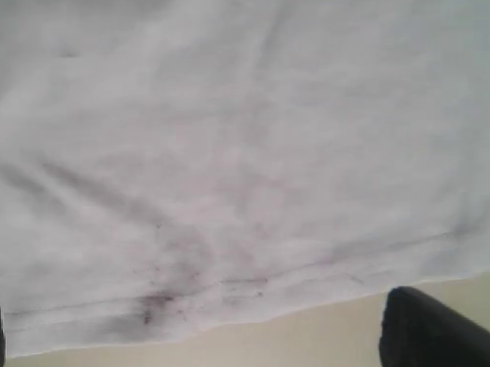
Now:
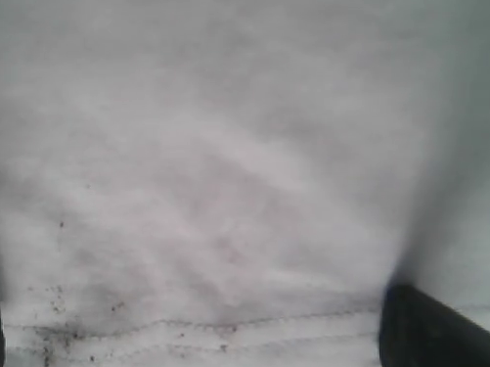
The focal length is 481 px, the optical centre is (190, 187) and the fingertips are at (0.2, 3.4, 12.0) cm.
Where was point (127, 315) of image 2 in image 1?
[199, 280]
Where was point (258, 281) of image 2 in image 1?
[281, 248]
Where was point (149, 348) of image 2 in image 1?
[212, 300]
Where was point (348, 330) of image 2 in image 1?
[336, 271]
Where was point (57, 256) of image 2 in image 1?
[154, 247]
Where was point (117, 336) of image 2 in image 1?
[194, 294]
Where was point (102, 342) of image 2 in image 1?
[185, 299]
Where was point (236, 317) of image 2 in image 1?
[266, 273]
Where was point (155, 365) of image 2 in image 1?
[216, 311]
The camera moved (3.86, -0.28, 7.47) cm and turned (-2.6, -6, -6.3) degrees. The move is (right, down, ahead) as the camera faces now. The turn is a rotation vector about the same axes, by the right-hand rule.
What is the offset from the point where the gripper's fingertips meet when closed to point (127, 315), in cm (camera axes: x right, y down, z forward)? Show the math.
Match in image 1: (199, 280)
Lens distortion: small
Without the rotation = (199, 280) rotated by (2.6, 6, 6.3) degrees = (240, 261)
Parallax in x = 240 - 127 = 113 px
Pixels from centre = 240 - 190 = 50 px
Depth = (focal length · move right - pixels from centre · move ahead) / parallax = (481 · 3.86 - 50 · 7.47) / 113 = (1856.66 - 373.5) / 113 = 1483.16 / 113 = 13.1 cm
Right of the camera = (x - centre x) · depth / focal length = (127 - 190) · 13.1 / 481 = -1.7 cm
Down from the camera = (y - centre y) · depth / focal length = (315 - 187) · 13.1 / 481 = 3.5 cm
Offset = (right, down, depth) - fingertips = (-1.7, 3.5, 13.1) - (0.2, 3.4, 12.0) = (-1.9, 0.1, 1.1) cm
Between the fingers? maybe
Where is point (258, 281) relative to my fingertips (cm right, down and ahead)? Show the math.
Match in image 1: (281, 248)
Lens distortion: small
Without the rotation = (281, 248) rotated by (2.6, 6, 6.3) degrees = (327, 240)
Parallax in x = 327 - 258 = 69 px
Pixels from centre = 327 - 190 = 137 px
Depth = (focal length · move right - pixels from centre · move ahead) / parallax = (481 · 3.86 - 137 · 7.47) / 69 = (1856.66 - 1023.39) / 69 = 833.27 / 69 = 12.1 cm
Right of the camera = (x - centre x) · depth / focal length = (258 - 190) · 12.1 / 481 = 1.7 cm
Down from the camera = (y - centre y) · depth / focal length = (281 - 187) · 12.1 / 481 = 2.4 cm
Offset = (right, down, depth) - fingertips = (1.7, 2.4, 12.1) - (0.2, 3.4, 12.0) = (1.5, -1.0, 0.1) cm
Between the fingers? maybe
